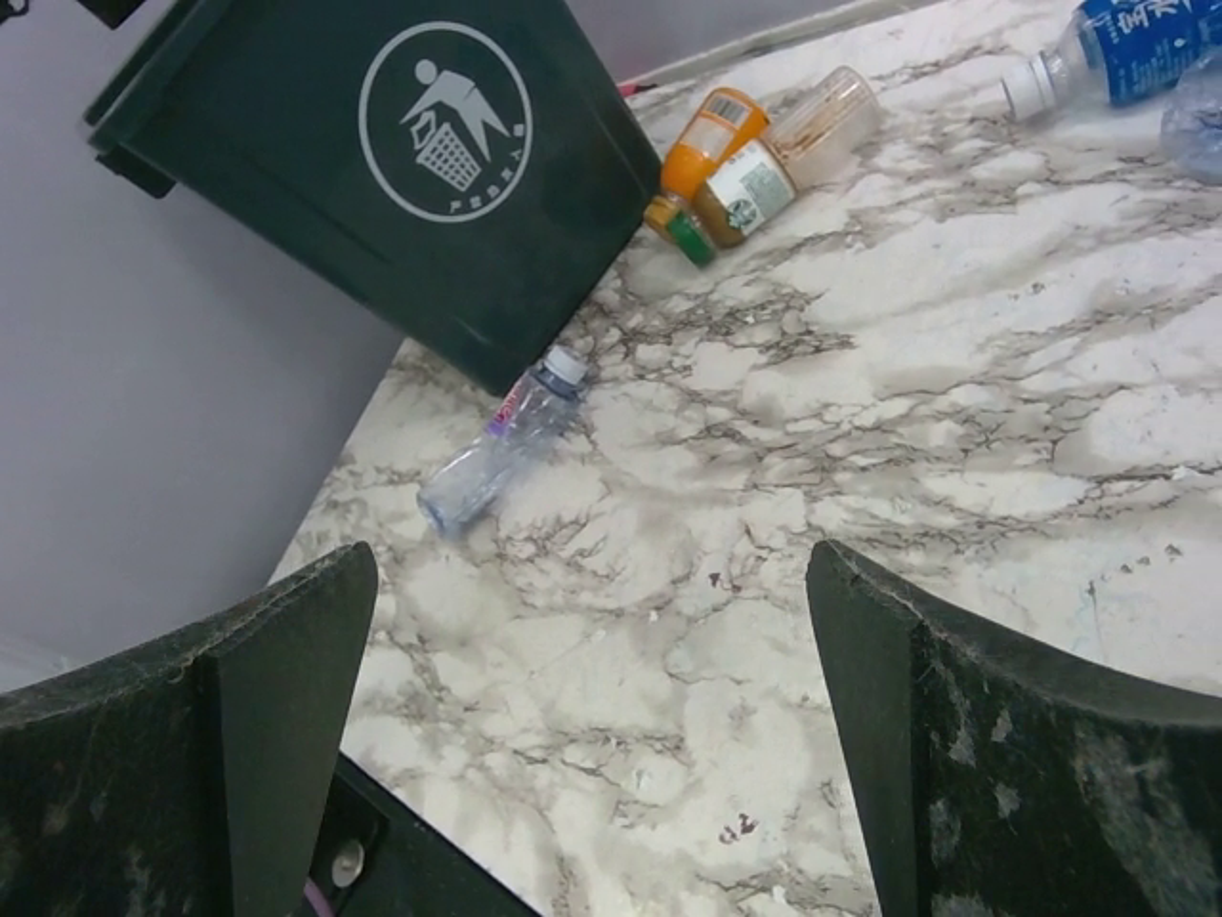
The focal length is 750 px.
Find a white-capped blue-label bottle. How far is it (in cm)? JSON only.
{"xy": [1121, 52], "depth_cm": 40.6}
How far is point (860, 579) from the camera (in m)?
0.12
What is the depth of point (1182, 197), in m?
0.39
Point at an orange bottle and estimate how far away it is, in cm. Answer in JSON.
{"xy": [732, 119], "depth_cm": 57.7}
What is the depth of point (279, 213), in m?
0.48
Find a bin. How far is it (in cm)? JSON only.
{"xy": [447, 157], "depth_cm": 53.3}
